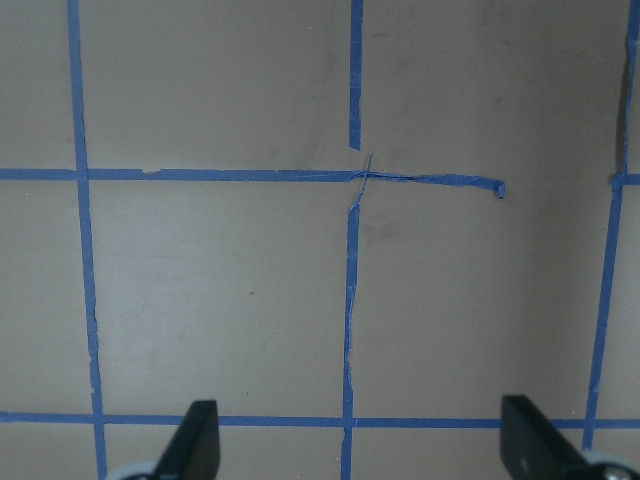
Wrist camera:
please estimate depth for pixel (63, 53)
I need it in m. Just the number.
0.399
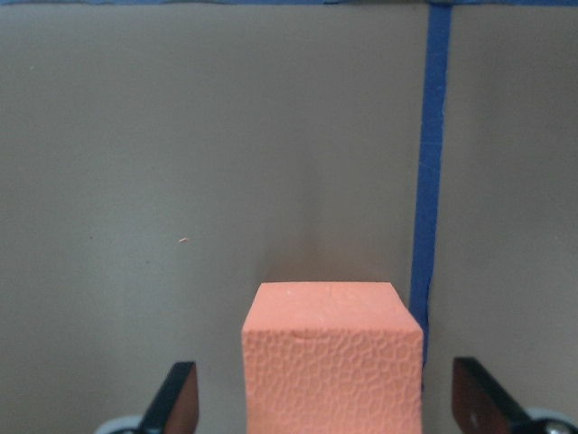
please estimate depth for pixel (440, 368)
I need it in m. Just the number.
0.197
